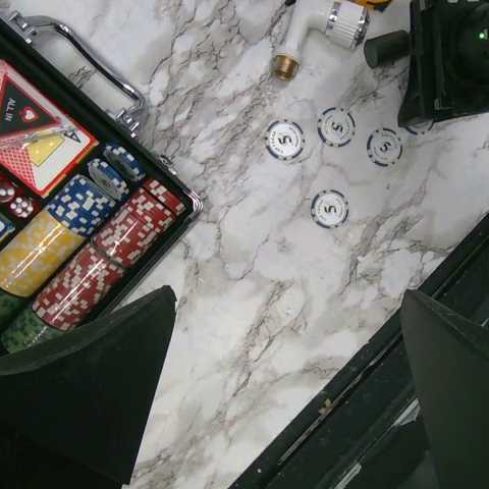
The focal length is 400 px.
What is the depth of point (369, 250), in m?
0.431
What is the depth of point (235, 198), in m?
0.394
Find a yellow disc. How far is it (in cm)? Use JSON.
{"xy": [44, 245], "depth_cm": 31.4}
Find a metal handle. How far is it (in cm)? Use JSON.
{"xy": [130, 117], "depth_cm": 34.1}
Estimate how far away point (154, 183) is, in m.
0.334
